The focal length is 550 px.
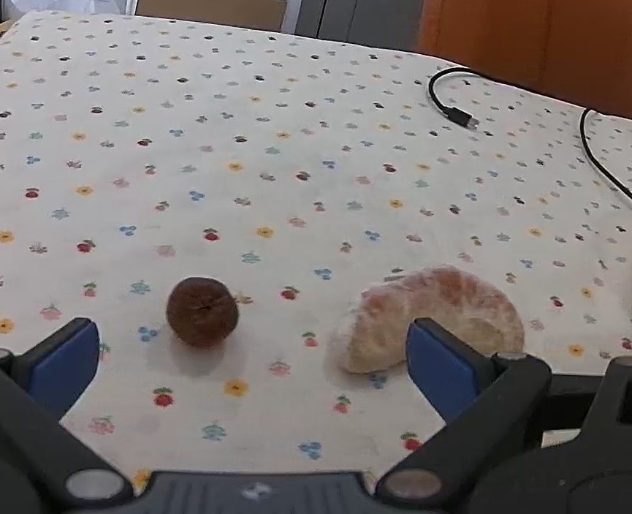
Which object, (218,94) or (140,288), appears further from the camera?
(218,94)

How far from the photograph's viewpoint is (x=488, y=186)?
327mm

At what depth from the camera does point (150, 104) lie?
12.18 inches

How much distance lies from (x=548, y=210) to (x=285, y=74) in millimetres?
208

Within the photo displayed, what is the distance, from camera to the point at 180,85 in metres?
0.34

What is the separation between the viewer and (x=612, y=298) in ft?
0.89

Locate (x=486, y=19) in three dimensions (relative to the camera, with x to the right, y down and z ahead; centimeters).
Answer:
(18.8, -24.7, 52.2)

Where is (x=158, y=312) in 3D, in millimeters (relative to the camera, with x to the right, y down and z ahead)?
(-59, 22, 200)

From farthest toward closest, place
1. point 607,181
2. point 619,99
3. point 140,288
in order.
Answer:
point 619,99
point 607,181
point 140,288

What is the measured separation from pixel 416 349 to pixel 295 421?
0.205 ft

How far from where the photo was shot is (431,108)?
15.68 inches

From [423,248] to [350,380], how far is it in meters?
0.09

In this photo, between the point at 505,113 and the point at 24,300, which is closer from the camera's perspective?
the point at 24,300

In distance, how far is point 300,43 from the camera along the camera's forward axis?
434 millimetres

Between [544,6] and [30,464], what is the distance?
0.70 m

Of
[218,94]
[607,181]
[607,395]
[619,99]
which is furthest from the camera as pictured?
[619,99]

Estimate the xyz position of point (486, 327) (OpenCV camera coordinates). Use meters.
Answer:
(0.071, 0.030, 0.217)

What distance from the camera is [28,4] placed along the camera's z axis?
122.6 cm

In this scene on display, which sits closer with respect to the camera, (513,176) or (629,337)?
(629,337)

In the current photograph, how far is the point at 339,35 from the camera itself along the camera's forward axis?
1573 mm

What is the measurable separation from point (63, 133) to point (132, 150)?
42 millimetres

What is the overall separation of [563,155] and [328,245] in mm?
249

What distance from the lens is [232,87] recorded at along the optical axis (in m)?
0.35
